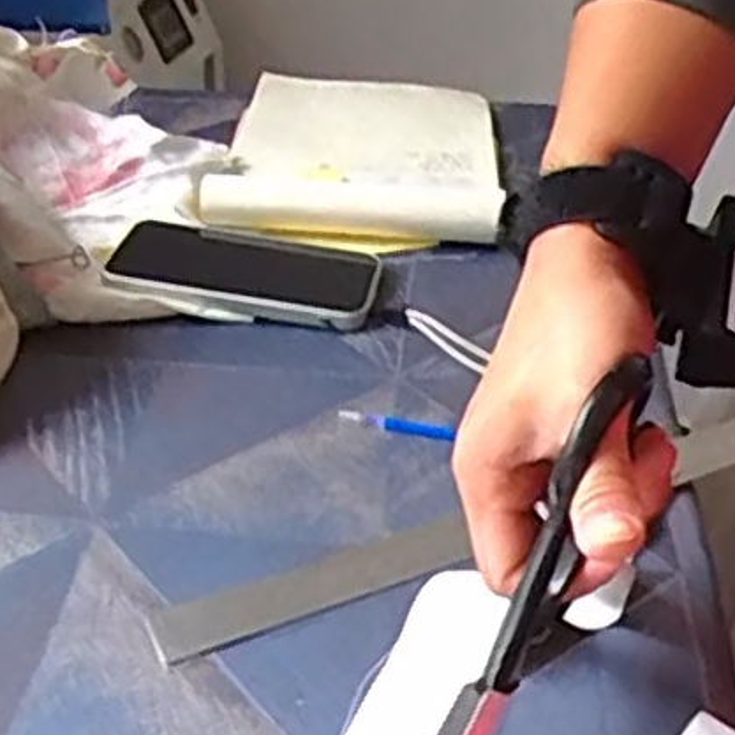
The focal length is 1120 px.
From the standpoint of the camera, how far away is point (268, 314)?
61.7cm

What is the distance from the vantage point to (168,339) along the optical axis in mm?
606

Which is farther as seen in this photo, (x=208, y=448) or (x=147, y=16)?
(x=147, y=16)

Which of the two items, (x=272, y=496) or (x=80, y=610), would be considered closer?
(x=80, y=610)

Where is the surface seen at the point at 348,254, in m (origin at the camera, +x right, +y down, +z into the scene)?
(-0.012, -0.069, 0.677)

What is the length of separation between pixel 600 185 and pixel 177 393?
267 mm

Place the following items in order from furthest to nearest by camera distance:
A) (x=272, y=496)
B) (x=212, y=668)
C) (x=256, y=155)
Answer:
1. (x=256, y=155)
2. (x=272, y=496)
3. (x=212, y=668)

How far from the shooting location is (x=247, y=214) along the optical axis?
69.6 cm

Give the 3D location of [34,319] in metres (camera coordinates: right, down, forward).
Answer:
(-0.181, -0.026, 0.604)

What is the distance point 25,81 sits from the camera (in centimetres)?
71.6

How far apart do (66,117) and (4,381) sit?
240 mm

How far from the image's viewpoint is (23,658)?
16.75 inches

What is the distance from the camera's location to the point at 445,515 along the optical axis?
483mm

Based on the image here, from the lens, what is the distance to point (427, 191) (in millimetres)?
732

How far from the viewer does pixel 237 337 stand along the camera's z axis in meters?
0.609

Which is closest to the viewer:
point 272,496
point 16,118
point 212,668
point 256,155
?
point 212,668

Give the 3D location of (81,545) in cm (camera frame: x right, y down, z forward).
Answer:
(-12.1, 7.5, 47.4)

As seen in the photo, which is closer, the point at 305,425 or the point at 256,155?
the point at 305,425

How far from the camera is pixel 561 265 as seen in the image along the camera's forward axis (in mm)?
377

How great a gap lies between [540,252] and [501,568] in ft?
0.358

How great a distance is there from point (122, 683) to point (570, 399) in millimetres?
196

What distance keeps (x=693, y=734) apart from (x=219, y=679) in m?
0.168

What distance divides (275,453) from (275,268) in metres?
0.168
